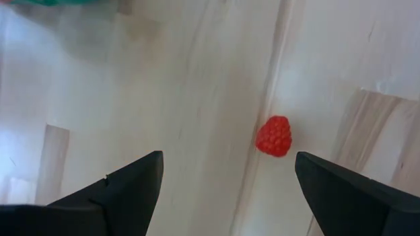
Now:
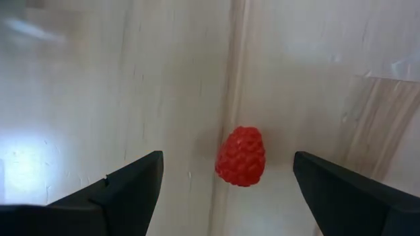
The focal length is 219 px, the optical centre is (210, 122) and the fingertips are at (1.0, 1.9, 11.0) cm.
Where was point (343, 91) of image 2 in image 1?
[345, 98]
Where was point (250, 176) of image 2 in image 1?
[283, 148]
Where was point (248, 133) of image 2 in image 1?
[282, 119]
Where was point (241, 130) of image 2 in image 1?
[277, 117]
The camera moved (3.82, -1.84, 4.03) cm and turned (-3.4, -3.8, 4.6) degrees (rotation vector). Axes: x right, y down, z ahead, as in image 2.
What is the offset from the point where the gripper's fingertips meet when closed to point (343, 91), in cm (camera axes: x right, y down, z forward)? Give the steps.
Same point in image 1: (345, 98)
Lens distortion: small
Without the rotation = (345, 98) rotated by (3.4, 3.8, -4.6) degrees = (364, 71)
Parallax in x = 364 − 343 = 21 px
Pixels from centre = 364 − 210 = 154 px
Depth = (focal length × move right − pixels from centre × move ahead) / parallax = (219 × 3.82 − 154 × 4.03) / 21 = (836.58 − 620.62) / 21 = 215.96 / 21 = 10.3 cm
Right of the camera = (x − centre x) × depth / focal length = (343 − 210) × 10.3 / 219 = 6.3 cm
Down from the camera = (y − centre y) × depth / focal length = (91 − 122) × 10.3 / 219 = -1.5 cm
From the fingertips = (right, down, depth) − fingertips = (6.3, -1.5, 10.3) − (1.0, 1.9, 11.0) = (5.3, -3.4, -0.7) cm
If I closed now, would that point be between the fingertips? no
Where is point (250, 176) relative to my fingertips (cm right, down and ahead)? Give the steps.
Same point in image 1: (283, 148)
Lens distortion: small
Without the rotation = (283, 148) rotated by (3.4, 3.8, -4.6) degrees = (301, 129)
Parallax in x = 301 − 250 = 51 px
Pixels from centre = 301 − 210 = 91 px
Depth = (focal length × move right − pixels from centre × move ahead) / parallax = (219 × 3.82 − 91 × 4.03) / 51 = (836.58 − 366.73) / 51 = 469.85 / 51 = 9.2 cm
Right of the camera = (x − centre x) × depth / focal length = (250 − 210) × 9.2 / 219 = 1.7 cm
Down from the camera = (y − centre y) × depth / focal length = (176 − 122) × 9.2 / 219 = 2.3 cm
From the fingertips = (right, down, depth) − fingertips = (1.7, 2.3, 9.2) − (1.0, 1.9, 11.0) = (0.7, 0.4, -1.8) cm
If I closed now, would that point be between the fingertips? yes
